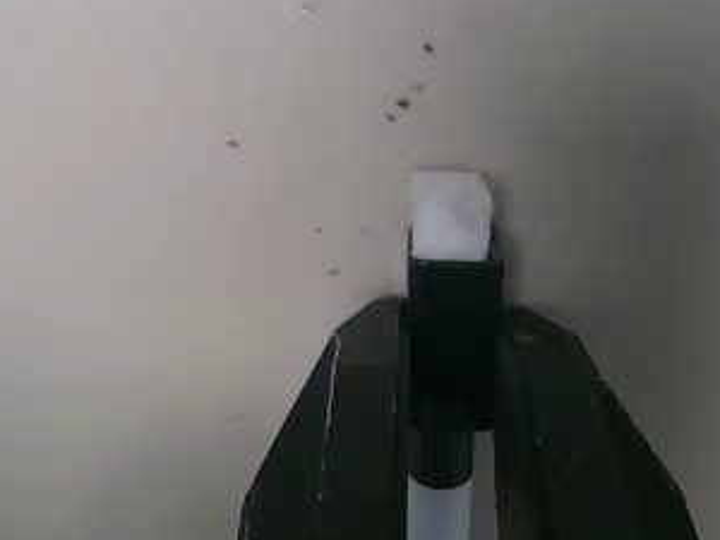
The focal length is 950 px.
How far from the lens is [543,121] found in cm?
11.4

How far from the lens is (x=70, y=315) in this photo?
0.421ft

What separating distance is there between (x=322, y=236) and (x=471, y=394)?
27mm

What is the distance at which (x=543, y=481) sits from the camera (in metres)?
0.089

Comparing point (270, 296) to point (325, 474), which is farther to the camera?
point (270, 296)

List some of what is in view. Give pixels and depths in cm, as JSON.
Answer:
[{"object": "thin white-and-black stick", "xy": [452, 214], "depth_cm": 11.7}]

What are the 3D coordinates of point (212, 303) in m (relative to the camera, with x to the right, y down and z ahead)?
(-0.020, 0.004, 0.126)

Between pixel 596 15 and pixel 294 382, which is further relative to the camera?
pixel 294 382

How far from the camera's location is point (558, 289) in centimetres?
12.3

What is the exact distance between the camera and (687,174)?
11.6cm

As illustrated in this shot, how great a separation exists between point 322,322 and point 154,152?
31 mm

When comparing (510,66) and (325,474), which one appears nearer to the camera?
(325,474)

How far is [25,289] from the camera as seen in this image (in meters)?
0.127

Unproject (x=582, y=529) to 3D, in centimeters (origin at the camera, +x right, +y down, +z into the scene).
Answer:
(1.9, 2.2, 8.3)

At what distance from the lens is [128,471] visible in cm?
13.9

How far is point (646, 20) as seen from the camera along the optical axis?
0.108 m

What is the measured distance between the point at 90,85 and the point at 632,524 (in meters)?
0.079

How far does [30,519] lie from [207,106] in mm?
72
